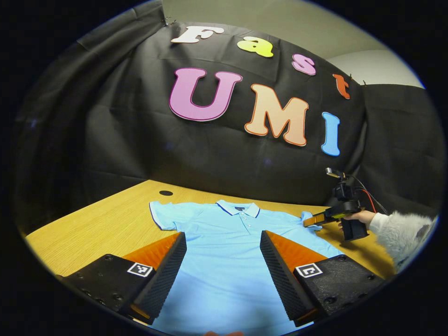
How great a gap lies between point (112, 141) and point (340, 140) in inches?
46.88

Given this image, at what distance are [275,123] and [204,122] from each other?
0.322 metres

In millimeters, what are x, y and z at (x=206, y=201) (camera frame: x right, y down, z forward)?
(-66, 141, 541)

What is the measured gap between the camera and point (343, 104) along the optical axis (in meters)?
0.633

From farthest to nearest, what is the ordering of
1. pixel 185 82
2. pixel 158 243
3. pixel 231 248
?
pixel 185 82, pixel 231 248, pixel 158 243

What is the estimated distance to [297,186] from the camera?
673 millimetres

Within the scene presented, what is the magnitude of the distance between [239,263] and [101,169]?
71.2cm

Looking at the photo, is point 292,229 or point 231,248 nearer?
point 231,248

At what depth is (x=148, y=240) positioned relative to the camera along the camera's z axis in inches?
9.02

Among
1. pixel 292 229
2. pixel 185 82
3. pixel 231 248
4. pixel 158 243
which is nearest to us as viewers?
pixel 158 243

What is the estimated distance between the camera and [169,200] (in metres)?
0.467

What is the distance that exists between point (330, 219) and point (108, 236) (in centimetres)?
51.7

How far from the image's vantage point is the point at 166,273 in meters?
0.073

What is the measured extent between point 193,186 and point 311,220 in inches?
19.85

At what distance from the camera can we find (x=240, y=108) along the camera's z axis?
61.4cm

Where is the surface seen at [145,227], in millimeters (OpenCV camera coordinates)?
(-174, 148, 273)

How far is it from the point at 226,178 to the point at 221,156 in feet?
0.368

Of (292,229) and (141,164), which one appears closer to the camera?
(292,229)

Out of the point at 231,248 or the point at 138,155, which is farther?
the point at 138,155

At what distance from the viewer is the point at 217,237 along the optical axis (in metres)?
0.297

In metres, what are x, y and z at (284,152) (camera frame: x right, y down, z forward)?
(0.278, -0.086, 0.650)

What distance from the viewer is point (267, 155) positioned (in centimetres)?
64.9

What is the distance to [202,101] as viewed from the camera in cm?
59.4
